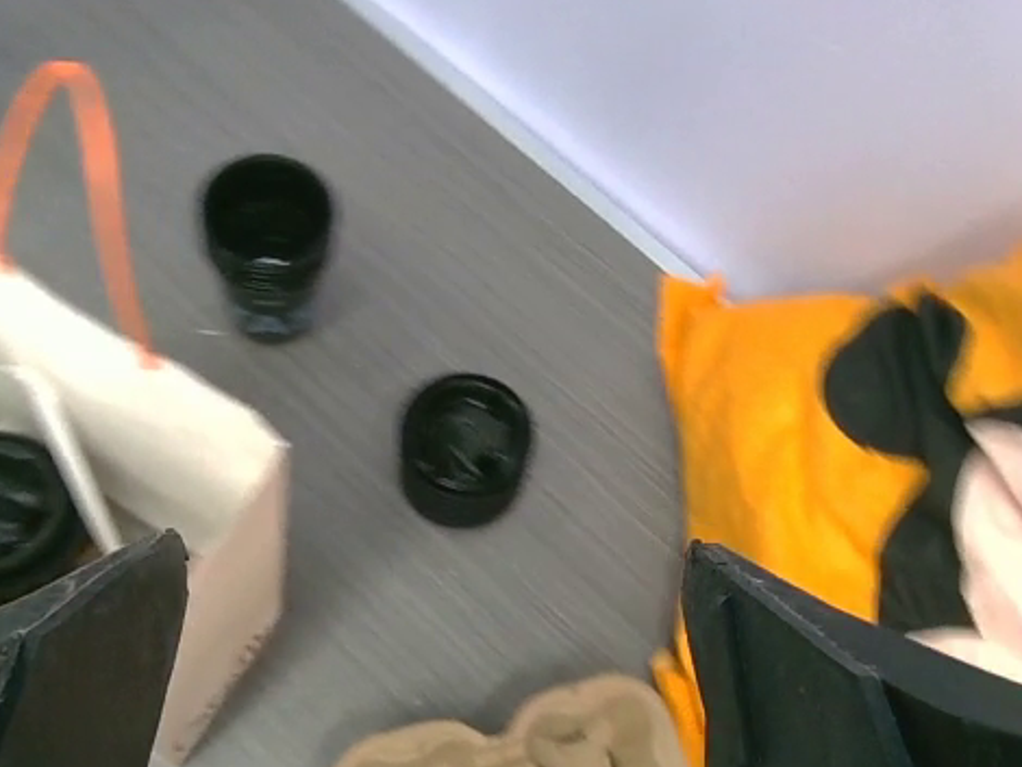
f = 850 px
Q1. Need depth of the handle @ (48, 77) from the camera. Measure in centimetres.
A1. Somewhere near 68.9 centimetres.

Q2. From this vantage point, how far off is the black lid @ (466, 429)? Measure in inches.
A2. 22.6 inches from the camera.

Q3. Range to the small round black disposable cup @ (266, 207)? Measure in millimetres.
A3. 592 millimetres or so.

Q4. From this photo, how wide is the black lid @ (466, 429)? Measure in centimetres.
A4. I'd say 8.4 centimetres.

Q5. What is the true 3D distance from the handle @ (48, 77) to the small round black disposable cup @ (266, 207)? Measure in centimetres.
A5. roughly 26.0 centimetres

